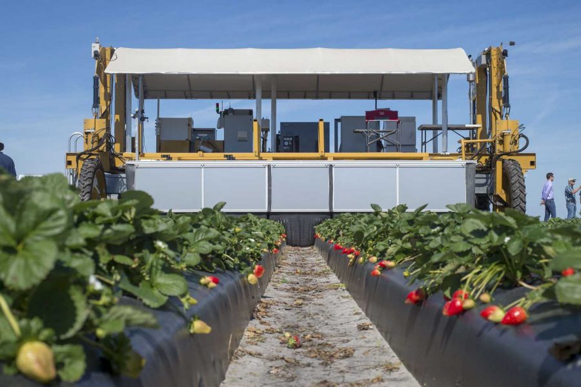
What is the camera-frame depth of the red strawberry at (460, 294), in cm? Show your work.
Edges: (452, 293), (468, 295)
Actual span across the line of sight ~ 7.9 cm
Span in the image = sqrt((468 - 452)**2 + (295 - 293)**2) = 16 px
Focal length ~ 650 px
Distance = focal length * actual span / span in the image = 650 * 7.9 / 16 = 320.9 cm
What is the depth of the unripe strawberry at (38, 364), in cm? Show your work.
Edges: (36, 340), (36, 380)
Actual span across the line of sight ~ 9.9 cm
Span in the image = 380 - 340 = 40 px
Distance = focal length * actual span / span in the image = 650 * 9.9 / 40 = 160.9 cm
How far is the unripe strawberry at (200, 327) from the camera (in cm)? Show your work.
Edges: (189, 329), (211, 329)
Actual span across the line of sight ~ 10.4 cm
Span in the image = 211 - 189 = 22 px
Distance = focal length * actual span / span in the image = 650 * 10.4 / 22 = 307.3 cm
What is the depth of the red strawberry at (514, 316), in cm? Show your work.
Edges: (502, 317), (527, 317)
Actual span across the line of sight ~ 10.0 cm
Span in the image = 527 - 502 = 25 px
Distance = focal length * actual span / span in the image = 650 * 10.0 / 25 = 260.0 cm
